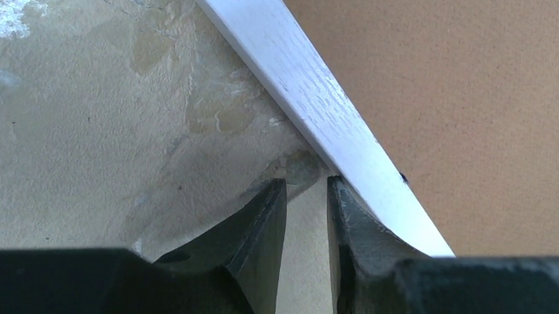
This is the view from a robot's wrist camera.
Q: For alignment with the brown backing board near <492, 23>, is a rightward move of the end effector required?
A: Yes
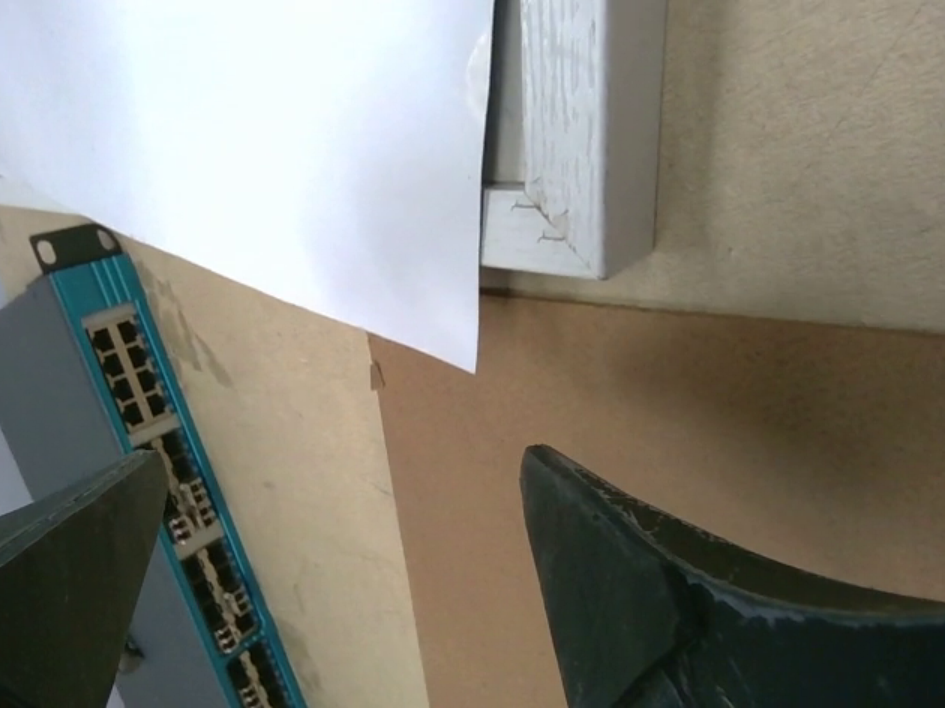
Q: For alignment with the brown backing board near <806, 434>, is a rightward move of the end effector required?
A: Yes
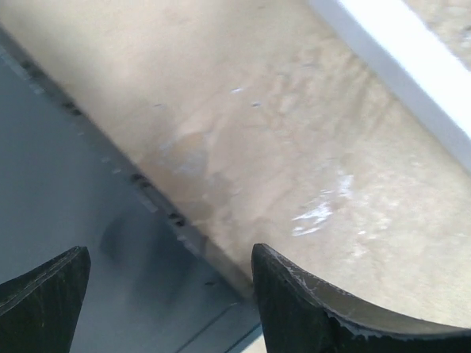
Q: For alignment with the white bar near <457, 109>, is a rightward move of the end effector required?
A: Yes
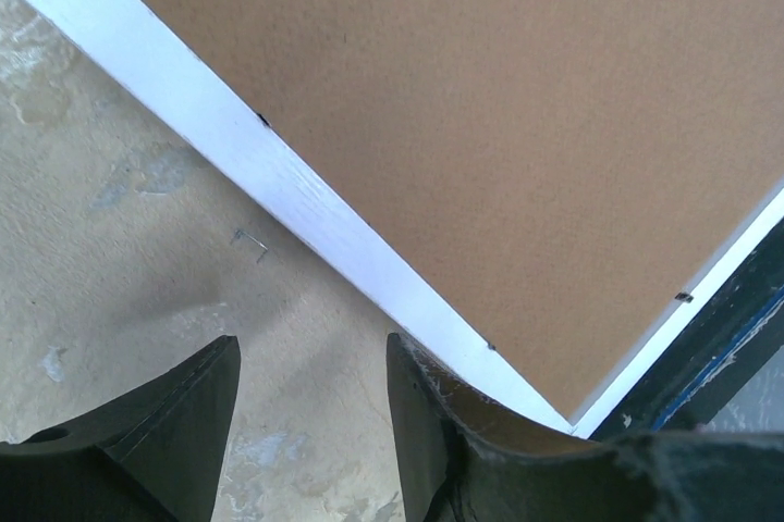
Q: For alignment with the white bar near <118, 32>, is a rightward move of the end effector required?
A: No
